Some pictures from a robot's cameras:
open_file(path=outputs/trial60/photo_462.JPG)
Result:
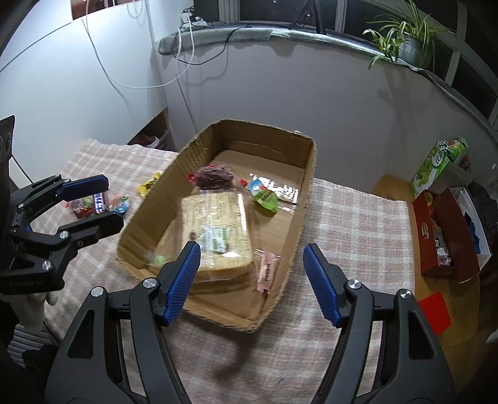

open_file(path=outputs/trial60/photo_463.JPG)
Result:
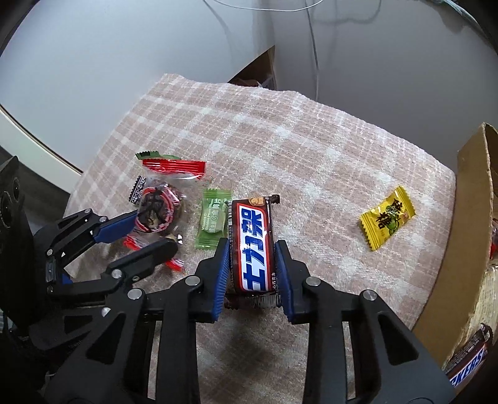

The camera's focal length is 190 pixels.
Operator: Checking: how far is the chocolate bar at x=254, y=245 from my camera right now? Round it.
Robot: About 11 centimetres from the camera.
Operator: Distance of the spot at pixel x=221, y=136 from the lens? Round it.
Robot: About 17 centimetres from the camera.
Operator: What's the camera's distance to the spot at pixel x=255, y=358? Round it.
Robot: Looks like 10 centimetres.
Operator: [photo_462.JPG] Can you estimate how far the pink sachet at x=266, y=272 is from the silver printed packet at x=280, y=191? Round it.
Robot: Straight line: 12 centimetres.
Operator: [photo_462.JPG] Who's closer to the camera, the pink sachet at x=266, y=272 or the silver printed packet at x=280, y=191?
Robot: The pink sachet is nearer.
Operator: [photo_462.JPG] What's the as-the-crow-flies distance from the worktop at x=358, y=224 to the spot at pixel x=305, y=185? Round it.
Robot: Approximately 10 centimetres.
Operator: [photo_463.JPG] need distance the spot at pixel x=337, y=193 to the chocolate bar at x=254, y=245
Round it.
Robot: Roughly 7 centimetres.
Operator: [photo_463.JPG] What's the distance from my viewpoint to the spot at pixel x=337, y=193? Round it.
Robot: It's roughly 13 centimetres from the lens.
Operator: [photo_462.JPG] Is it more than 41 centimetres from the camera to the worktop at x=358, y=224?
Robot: No.
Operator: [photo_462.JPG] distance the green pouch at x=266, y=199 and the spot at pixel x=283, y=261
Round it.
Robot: About 9 centimetres apart.
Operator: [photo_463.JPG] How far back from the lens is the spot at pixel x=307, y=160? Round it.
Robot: About 15 centimetres from the camera.
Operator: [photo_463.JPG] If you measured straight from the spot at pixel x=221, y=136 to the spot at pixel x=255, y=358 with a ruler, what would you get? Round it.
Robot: It's about 19 centimetres.
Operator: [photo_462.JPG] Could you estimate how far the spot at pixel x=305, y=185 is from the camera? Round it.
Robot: 24 centimetres.
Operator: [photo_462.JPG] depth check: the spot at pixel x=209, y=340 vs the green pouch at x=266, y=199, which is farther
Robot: It's the green pouch at x=266, y=199.
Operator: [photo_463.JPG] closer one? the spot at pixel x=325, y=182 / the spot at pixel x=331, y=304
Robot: The spot at pixel x=331, y=304 sits closer.
